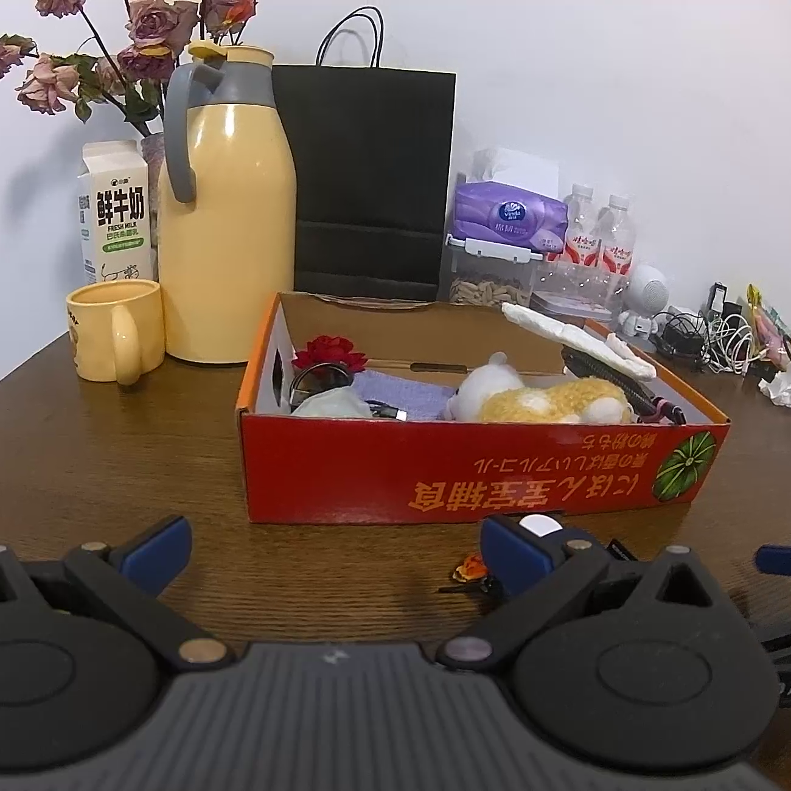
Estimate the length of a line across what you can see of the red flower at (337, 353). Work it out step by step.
Real size ≈ 6.0 cm
Opposite edges: (297, 352), (365, 355)
Size in pixels = sqrt((365 - 297)^2 + (355 - 352)^2) = 68 px
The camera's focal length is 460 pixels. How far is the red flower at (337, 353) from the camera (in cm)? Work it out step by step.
Distance from the camera = focal length * real size / size in pixels = 460 * 6.0 / 68 = 40.6 cm
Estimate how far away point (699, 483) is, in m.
0.25
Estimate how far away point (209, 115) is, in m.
0.33
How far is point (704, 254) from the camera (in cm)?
57.8
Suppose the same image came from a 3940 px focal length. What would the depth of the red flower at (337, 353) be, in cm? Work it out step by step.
Distance from the camera = focal length * real size / size in pixels = 3940 * 6.0 / 68 = 347.6 cm
